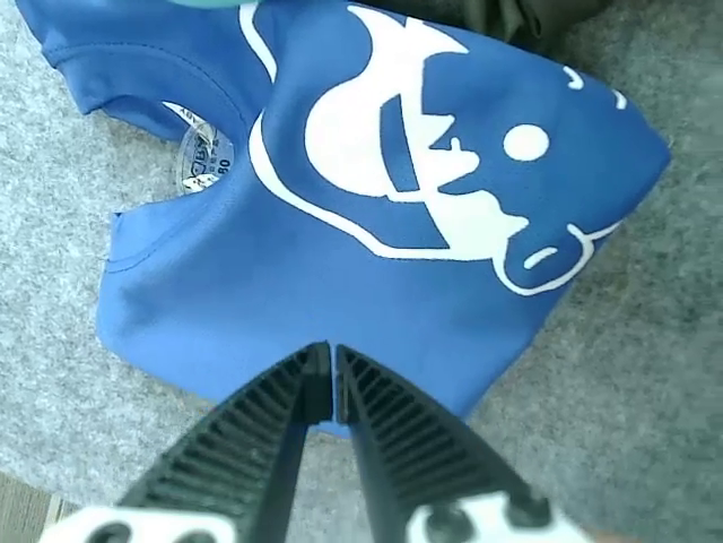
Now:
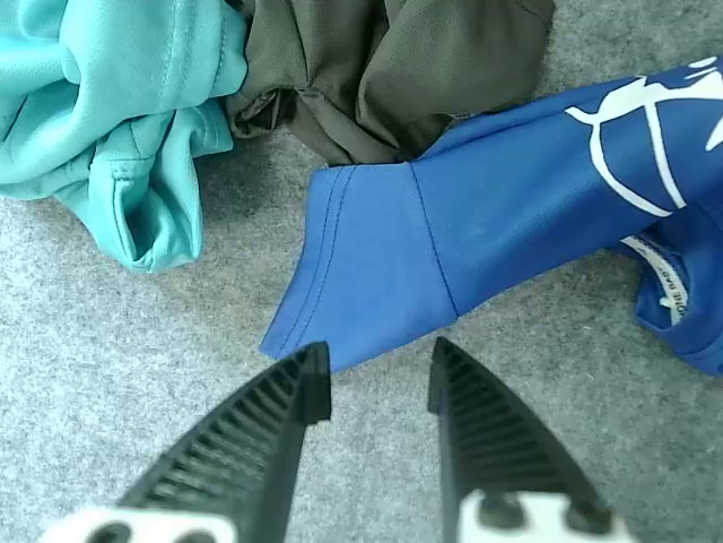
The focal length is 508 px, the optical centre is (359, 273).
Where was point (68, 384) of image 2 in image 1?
[87, 245]
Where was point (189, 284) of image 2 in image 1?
hidden
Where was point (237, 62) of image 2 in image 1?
out of view
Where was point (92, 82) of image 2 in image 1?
out of view
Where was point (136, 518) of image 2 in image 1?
on the gripper
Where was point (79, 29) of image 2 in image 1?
out of view
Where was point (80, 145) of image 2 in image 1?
out of view
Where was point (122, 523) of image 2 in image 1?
on the gripper
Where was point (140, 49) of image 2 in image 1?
out of view
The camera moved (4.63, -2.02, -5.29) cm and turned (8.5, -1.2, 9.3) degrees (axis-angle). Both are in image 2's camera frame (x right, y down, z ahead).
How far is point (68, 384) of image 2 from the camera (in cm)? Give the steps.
In image 1: (87, 245)
Lens distortion: small
With the camera's turn undone = (87, 245) rotated by (-8.5, 1.2, -9.3) degrees = (103, 364)
Shift in x = 103 − 68 = 35 px
Pixels from centre = 103 − 359 = -256 px
Depth = (focal length × move right − pixels from centre × move ahead) / shift = (508 × 4.63 − (-256) × (-5.29)) / 35 = (2352.04 − 1354.24) / 35 = 997.8 / 35 = 28.5 cm
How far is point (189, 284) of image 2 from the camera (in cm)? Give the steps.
In image 1: hidden, so can't triangulate
Estimated depth ≈ 27.4 cm
